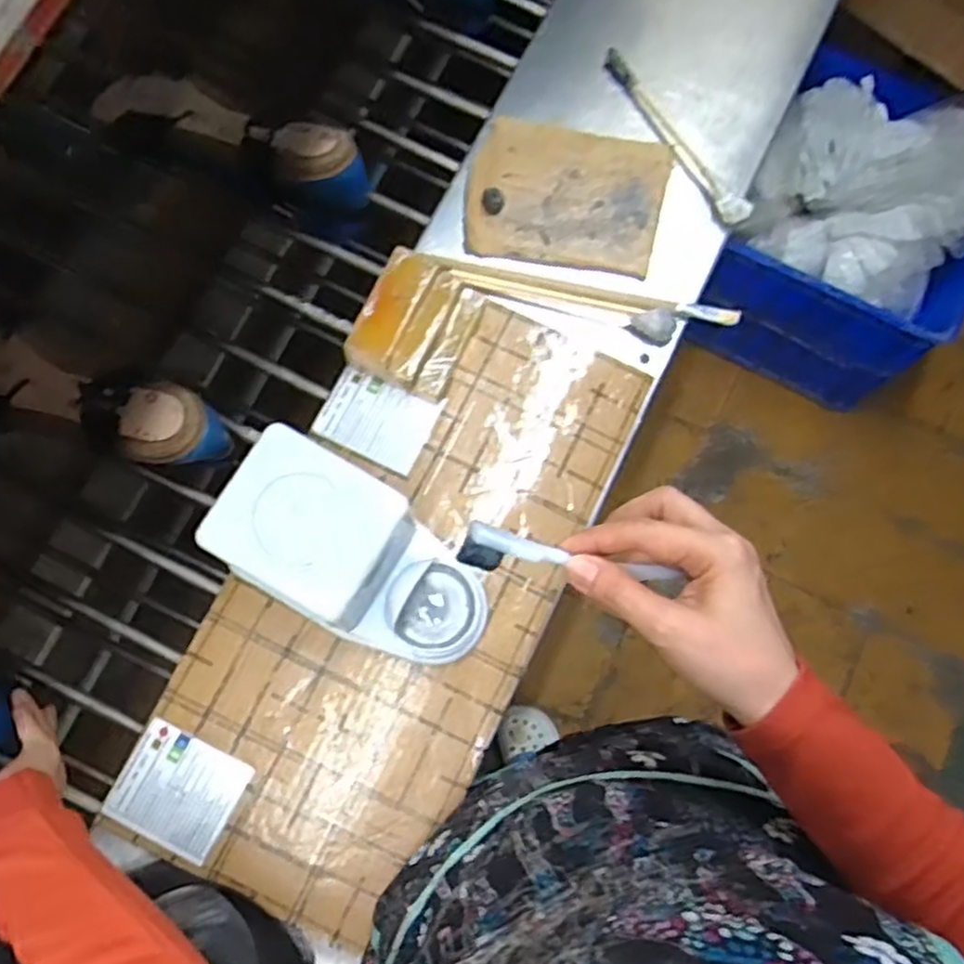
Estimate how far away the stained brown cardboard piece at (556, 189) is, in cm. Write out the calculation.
Opposite edges: (466, 183), (659, 215)
Real span across the line of sight ~ 16.8 cm
Apparent span = sqrt((659 - 466)**2 + (215 - 183)**2) = 196 px
Focal length ~ 740 px
Depth = focal length * real span / apparent span = 740 * 16.8 / 196 = 63.4 cm
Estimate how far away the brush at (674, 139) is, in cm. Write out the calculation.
Opposite edges: (603, 61), (742, 224)
Real span across the line of sight ~ 18.7 cm
Apparent span = sqrt((742 - 603)**2 + (224 - 61)**2) = 214 px
Depth = focal length * real span / apparent span = 740 * 18.7 / 214 = 64.7 cm
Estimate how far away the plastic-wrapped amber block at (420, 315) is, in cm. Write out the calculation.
Opposite edges: (436, 259), (378, 380)
Real span across the line of sight ~ 10.7 cm
Apparent span = sqrt((436 - 378)**2 + (380 - 259)**2) = 134 px
Depth = focal length * real span / apparent span = 740 * 10.7 / 134 = 59.1 cm
